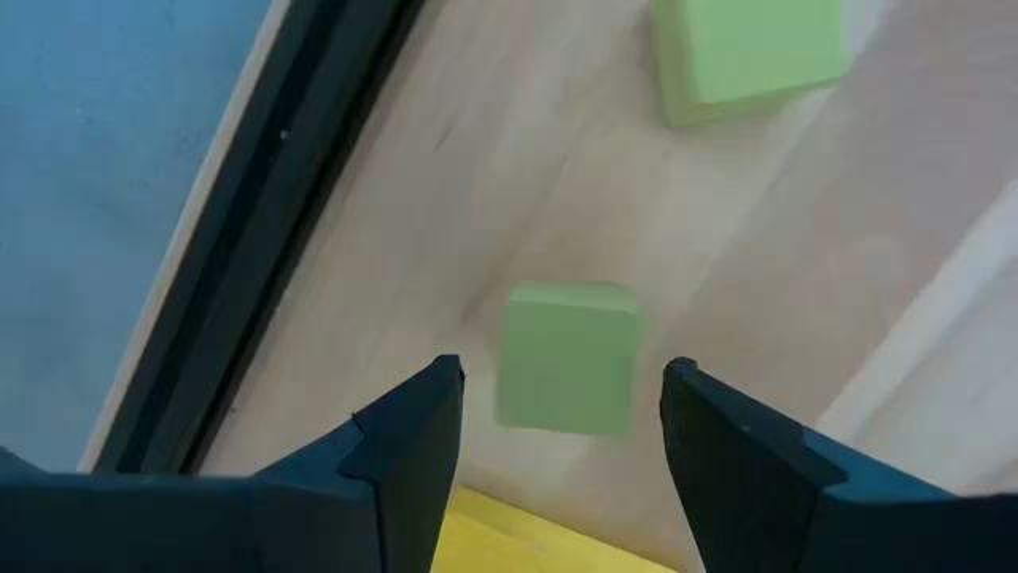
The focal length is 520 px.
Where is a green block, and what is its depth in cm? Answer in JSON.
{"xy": [570, 323], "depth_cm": 11.4}
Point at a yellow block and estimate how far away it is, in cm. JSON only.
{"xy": [497, 540], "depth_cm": 14.3}
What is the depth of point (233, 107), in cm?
13.5
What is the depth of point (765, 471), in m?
0.066
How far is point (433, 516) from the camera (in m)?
0.082
